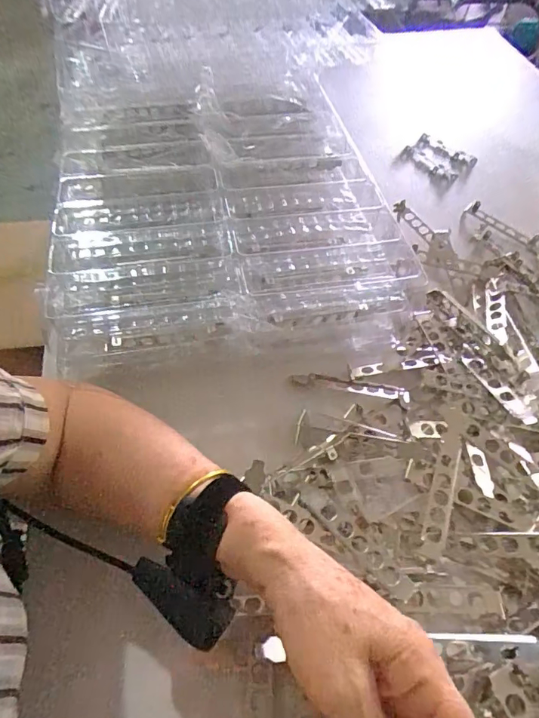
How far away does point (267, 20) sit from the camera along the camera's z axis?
2.532 feet

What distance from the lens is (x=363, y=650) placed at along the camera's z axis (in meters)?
0.225

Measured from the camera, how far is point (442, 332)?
50.5 cm

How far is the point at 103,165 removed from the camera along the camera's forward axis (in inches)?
20.49

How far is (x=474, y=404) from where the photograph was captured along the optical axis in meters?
0.443

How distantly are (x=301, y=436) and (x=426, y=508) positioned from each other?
0.123 metres

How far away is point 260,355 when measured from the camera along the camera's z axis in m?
0.460

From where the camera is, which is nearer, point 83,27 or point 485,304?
point 485,304

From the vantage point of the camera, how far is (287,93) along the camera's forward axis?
0.619m

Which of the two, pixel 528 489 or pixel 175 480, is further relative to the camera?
pixel 528 489

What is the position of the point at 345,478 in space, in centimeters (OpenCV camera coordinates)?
(6.6, 10.4, 39.7)

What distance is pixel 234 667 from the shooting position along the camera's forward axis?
1.081 feet

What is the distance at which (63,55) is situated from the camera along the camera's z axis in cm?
79.7

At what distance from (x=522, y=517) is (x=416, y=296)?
0.850 feet

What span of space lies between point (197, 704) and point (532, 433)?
1.203ft

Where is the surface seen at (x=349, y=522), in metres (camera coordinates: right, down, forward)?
(0.065, 0.133, 0.371)

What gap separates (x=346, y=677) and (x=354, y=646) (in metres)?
0.014

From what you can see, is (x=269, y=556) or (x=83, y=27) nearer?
(x=269, y=556)

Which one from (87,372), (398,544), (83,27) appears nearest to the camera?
(398,544)

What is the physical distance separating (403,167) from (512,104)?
2.461ft

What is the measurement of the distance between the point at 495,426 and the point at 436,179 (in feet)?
1.486

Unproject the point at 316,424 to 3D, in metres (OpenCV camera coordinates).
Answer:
(0.045, 0.063, 0.435)

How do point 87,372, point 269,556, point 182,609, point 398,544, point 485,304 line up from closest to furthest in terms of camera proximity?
1. point 269,556
2. point 182,609
3. point 398,544
4. point 87,372
5. point 485,304
